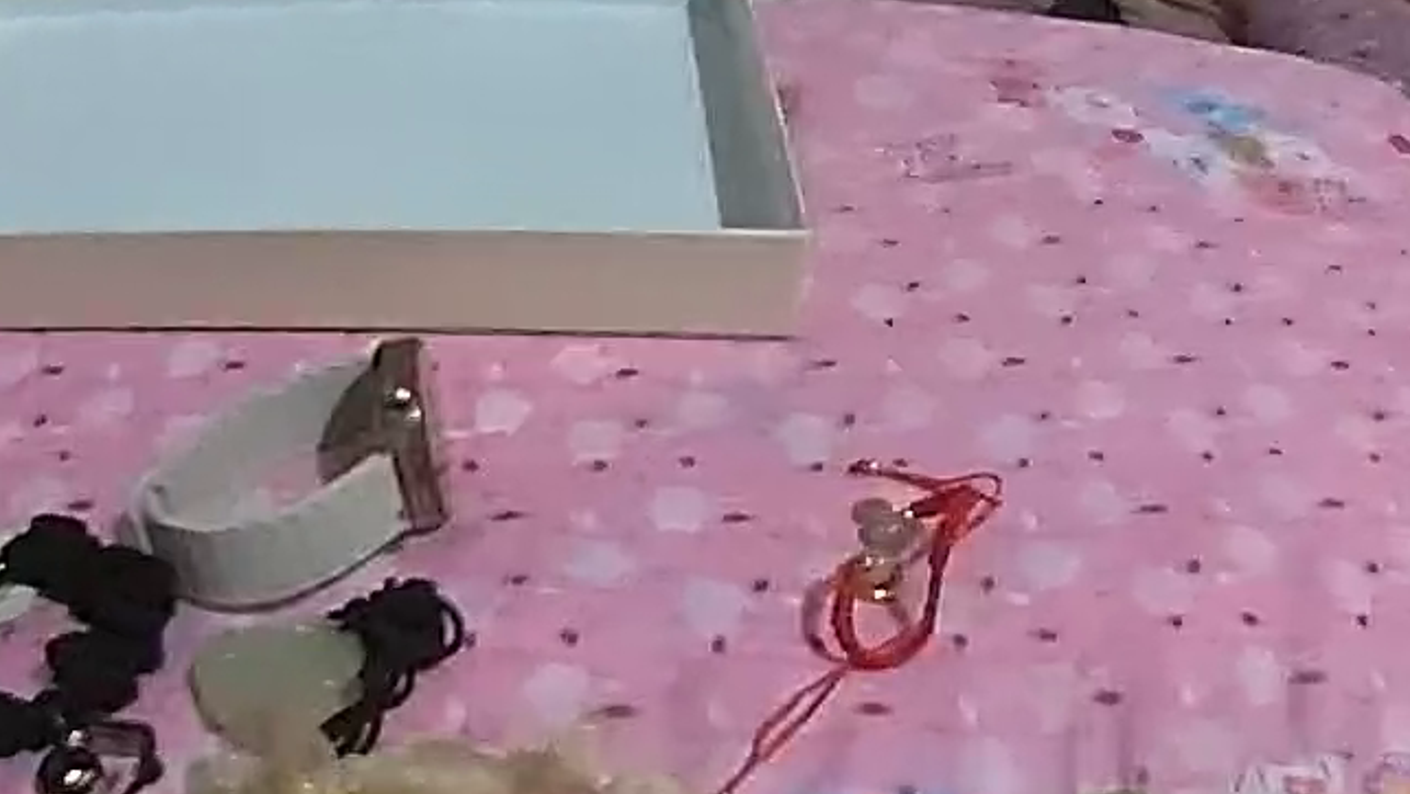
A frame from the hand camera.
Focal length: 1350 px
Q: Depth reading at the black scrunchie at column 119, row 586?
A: 274 mm
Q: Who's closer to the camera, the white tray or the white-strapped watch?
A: The white-strapped watch
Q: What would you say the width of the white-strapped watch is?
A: 65 mm
